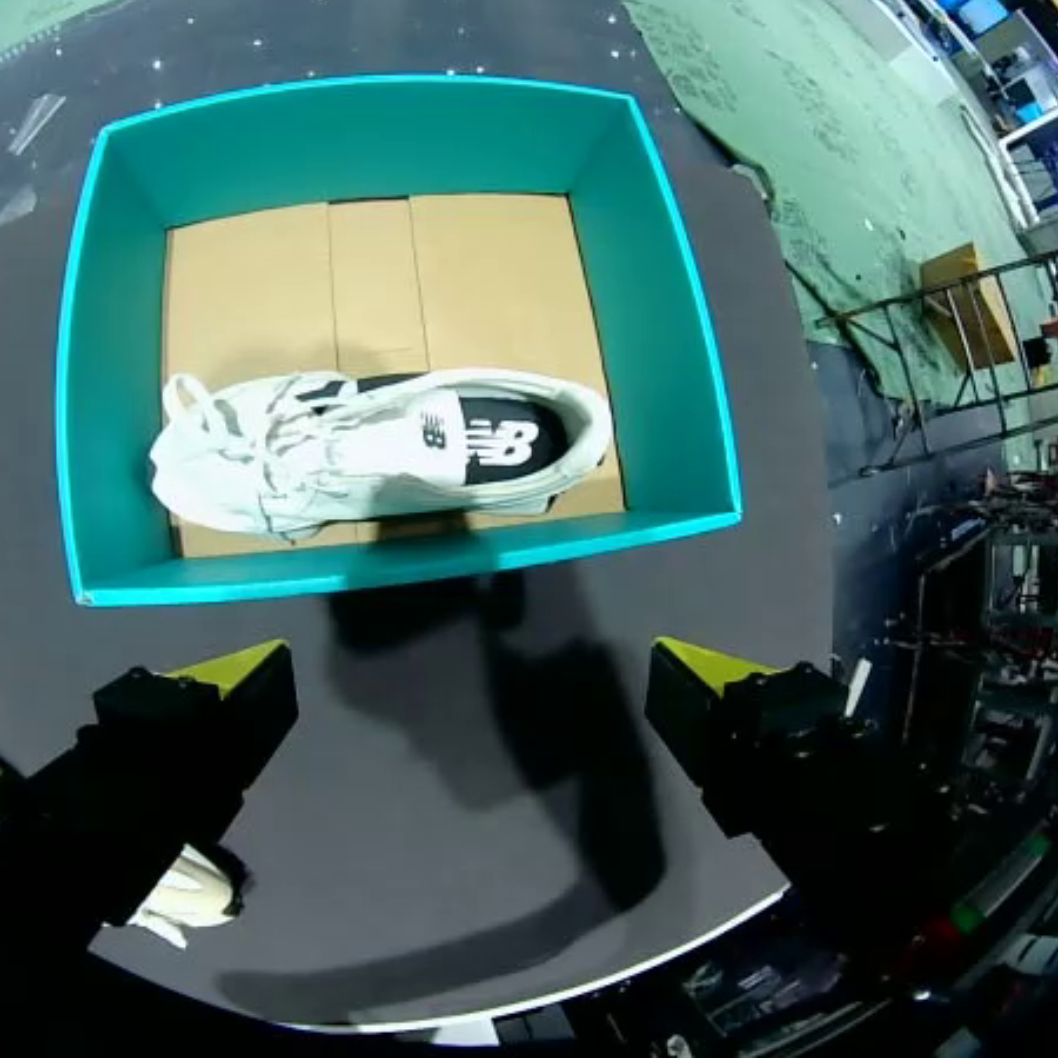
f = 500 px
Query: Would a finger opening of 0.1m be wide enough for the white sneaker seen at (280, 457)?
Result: Yes.
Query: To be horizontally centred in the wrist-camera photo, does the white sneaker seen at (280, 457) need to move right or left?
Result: Right.
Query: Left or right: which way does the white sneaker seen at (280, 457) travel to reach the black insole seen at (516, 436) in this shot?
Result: Right.
